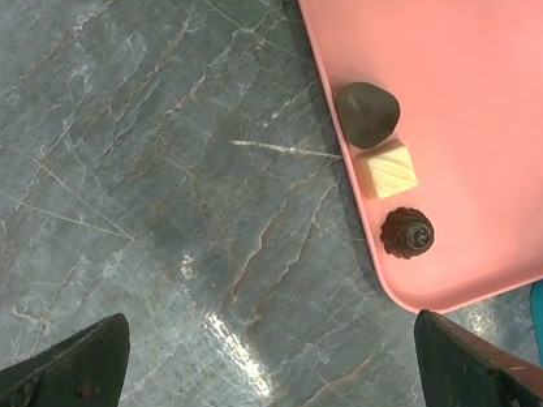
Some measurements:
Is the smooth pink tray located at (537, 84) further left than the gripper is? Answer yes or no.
no
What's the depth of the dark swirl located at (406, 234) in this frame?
27.6 cm
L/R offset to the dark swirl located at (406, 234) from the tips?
7.2 cm right
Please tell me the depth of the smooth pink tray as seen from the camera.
28.5 cm
